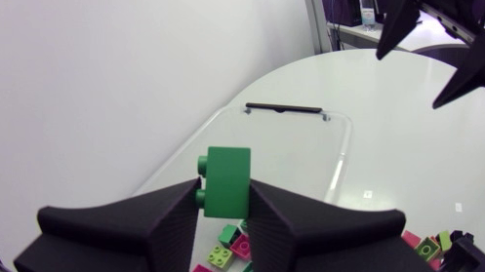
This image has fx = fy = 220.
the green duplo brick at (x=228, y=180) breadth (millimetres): 19
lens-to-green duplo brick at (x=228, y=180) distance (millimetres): 91
